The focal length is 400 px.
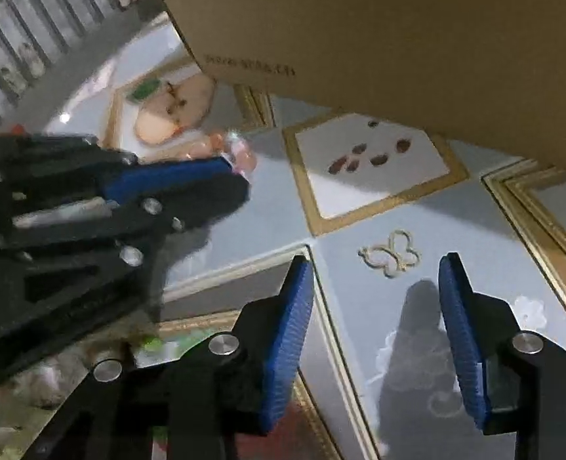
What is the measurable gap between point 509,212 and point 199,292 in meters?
0.127

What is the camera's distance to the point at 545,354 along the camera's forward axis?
6.5 cm

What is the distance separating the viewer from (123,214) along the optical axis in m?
0.137

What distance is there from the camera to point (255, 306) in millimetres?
101

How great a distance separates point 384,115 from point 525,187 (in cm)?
7.2

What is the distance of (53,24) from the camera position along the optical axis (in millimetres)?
1930

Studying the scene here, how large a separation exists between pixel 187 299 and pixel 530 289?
0.133 m

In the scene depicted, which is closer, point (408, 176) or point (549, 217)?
point (549, 217)

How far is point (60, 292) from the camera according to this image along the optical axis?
0.109 meters

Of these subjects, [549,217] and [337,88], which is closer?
[549,217]

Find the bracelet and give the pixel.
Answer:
(239, 150)

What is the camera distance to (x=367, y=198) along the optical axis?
15.8 centimetres

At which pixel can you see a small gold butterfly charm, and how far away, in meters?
[393,254], 0.141 meters

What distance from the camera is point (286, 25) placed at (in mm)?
159

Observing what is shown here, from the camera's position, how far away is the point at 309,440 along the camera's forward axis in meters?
0.120

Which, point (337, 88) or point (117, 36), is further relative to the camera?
point (117, 36)

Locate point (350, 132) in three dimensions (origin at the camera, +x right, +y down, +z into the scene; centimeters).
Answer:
(3.1, -4.5, 18.0)

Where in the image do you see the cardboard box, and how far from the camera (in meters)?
(501, 14), 0.091 meters

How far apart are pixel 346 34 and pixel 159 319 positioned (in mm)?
141

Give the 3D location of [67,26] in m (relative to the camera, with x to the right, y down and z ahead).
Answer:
(-1.407, -1.133, 1.998)
